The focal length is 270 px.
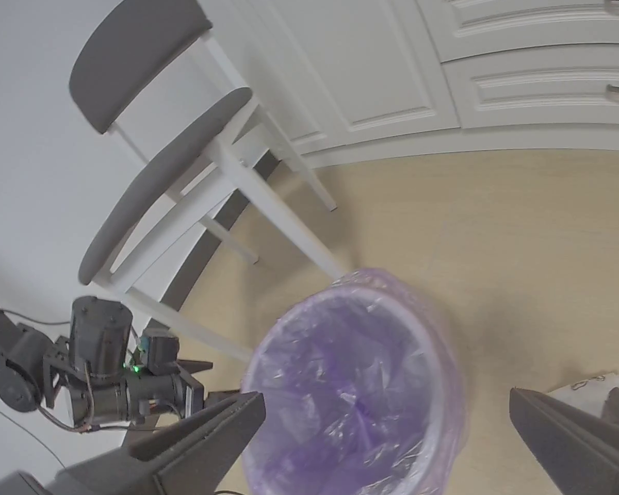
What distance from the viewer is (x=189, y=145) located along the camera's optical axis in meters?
0.309

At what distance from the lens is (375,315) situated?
25.0cm

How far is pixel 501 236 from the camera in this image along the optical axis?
43.4cm

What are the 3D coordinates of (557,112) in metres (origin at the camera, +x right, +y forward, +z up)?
(0.507, 0.377, 0.310)

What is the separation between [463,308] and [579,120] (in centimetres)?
49.5

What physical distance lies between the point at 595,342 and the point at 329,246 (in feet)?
2.109

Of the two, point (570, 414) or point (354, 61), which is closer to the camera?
point (570, 414)

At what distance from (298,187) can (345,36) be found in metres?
0.616

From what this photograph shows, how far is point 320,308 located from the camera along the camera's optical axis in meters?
0.305

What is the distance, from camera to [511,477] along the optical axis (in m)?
0.212

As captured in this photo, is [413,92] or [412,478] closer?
[412,478]

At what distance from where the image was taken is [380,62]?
1.830 feet

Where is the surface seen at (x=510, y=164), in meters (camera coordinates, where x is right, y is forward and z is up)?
(0.479, 0.518, 0.217)

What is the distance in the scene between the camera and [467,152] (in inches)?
24.98

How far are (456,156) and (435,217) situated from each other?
23.4 cm

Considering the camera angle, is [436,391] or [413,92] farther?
[413,92]

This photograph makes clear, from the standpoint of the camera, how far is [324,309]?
0.994ft

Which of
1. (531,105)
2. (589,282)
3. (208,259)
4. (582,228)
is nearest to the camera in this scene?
(589,282)

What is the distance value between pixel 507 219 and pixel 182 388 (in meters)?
0.613

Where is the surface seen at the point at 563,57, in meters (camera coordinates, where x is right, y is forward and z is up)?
(0.442, 0.288, 0.379)

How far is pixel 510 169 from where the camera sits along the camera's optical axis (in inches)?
20.01

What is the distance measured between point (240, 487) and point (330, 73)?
1.035 metres

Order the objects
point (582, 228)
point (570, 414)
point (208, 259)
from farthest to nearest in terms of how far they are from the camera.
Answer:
point (208, 259)
point (582, 228)
point (570, 414)
